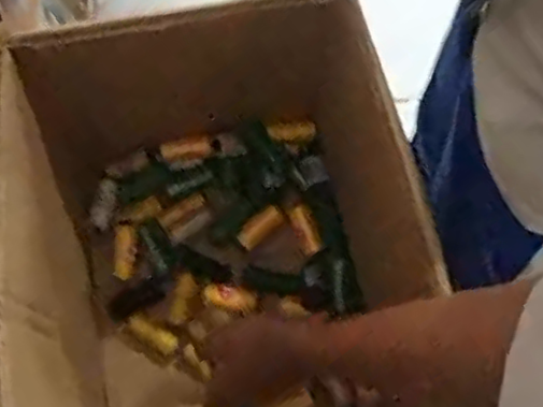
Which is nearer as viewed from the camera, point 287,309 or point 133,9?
point 287,309

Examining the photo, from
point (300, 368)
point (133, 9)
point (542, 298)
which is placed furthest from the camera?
point (133, 9)

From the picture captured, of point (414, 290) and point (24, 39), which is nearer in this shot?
point (24, 39)

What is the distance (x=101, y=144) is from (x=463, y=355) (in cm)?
41.0

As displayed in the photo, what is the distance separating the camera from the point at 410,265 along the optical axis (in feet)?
2.39

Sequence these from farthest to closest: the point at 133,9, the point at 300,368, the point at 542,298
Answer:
the point at 133,9
the point at 300,368
the point at 542,298

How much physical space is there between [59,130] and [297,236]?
0.26 m

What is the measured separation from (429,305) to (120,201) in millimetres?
324

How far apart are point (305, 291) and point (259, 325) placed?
2.24 inches

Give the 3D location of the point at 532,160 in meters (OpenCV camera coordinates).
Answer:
(0.171, -0.029, 0.470)

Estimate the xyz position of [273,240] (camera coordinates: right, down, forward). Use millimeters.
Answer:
(3, 36, 749)

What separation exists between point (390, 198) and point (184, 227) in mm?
215

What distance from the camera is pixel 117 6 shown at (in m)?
1.40

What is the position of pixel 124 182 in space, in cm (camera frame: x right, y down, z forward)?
(-15.1, -2.3, 74.5)

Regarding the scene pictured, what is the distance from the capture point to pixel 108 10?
1.39 meters

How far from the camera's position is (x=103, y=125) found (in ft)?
2.44

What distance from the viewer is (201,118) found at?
2.508 ft

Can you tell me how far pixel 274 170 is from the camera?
76.1cm

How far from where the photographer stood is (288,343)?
0.72 metres

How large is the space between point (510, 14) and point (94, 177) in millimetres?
450

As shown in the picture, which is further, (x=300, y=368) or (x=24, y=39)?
(x=300, y=368)

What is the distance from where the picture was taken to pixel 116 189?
2.437 ft

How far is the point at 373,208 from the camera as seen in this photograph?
751mm
